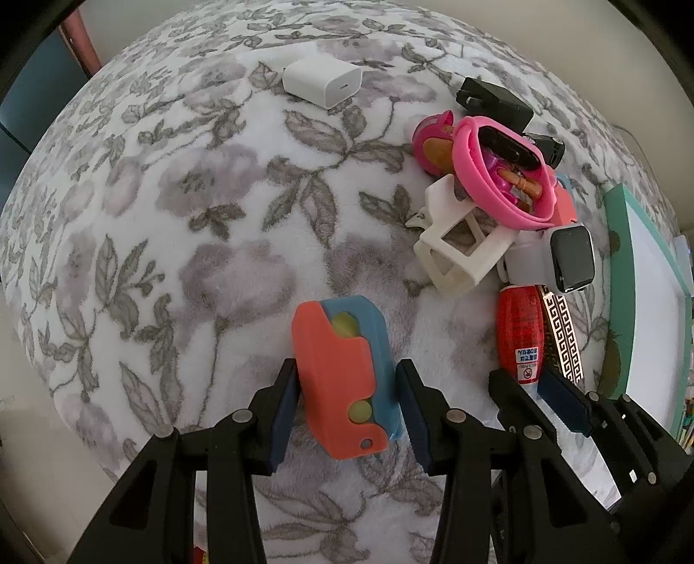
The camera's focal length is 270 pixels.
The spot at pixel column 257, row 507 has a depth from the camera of 104 millimetres.
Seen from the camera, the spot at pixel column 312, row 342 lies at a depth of 103 millimetres.
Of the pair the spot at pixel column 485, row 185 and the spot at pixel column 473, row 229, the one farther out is the spot at pixel column 473, row 229.
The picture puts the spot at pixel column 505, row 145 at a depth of 97 millimetres.
